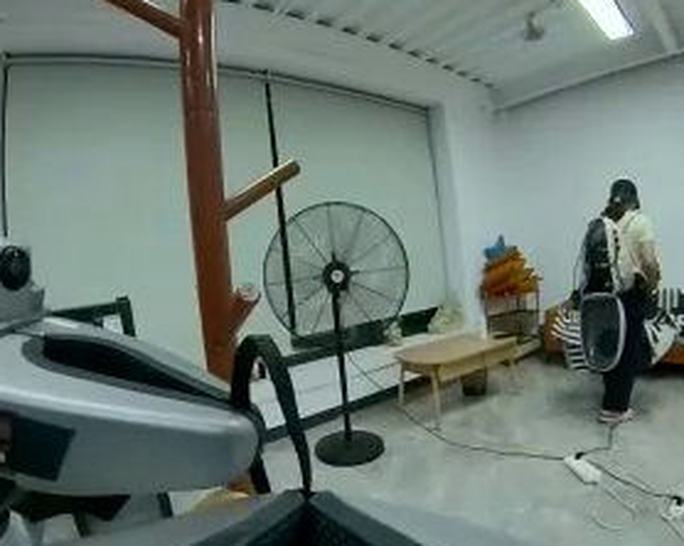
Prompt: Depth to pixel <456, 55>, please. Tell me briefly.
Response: The scene depth at pixel <456, 55> is 3.06 metres.

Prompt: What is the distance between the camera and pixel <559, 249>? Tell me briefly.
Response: Pixel <559, 249> has a depth from the camera of 3.45 metres.

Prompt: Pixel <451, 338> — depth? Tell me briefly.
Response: The camera sees pixel <451, 338> at a depth of 2.79 metres.

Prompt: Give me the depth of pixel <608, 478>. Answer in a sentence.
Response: Relative to the camera, pixel <608, 478> sits at a depth of 1.34 metres.

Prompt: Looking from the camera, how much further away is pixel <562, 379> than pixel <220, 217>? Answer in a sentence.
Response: The depth gap between pixel <220, 217> and the farther pixel <562, 379> is 2.35 metres.

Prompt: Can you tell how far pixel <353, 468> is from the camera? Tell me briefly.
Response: By my estimate, pixel <353, 468> is 1.79 metres from the camera.

